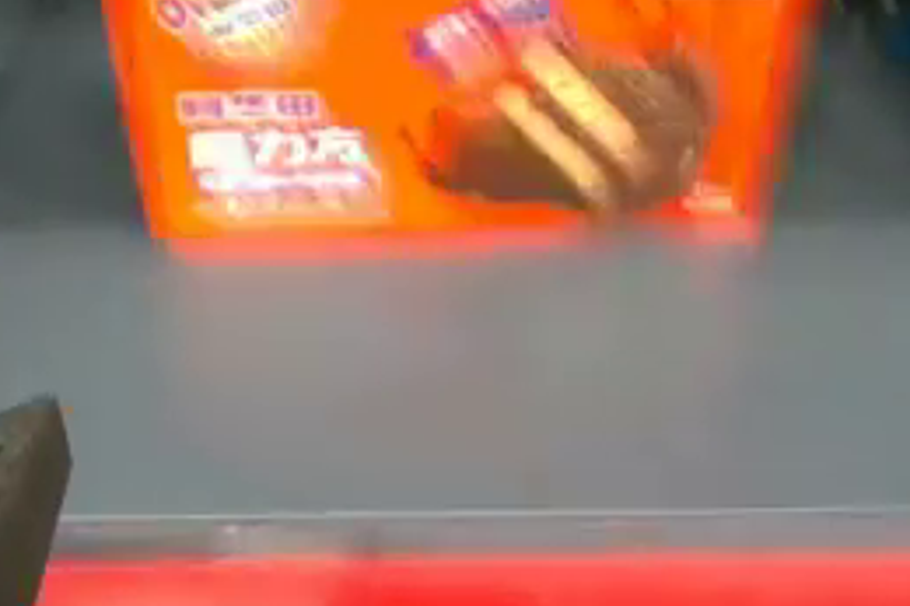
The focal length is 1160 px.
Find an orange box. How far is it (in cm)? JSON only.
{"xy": [456, 40], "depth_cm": 30.2}
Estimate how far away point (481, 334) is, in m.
0.307
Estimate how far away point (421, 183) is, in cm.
33.0
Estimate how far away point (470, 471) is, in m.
0.270
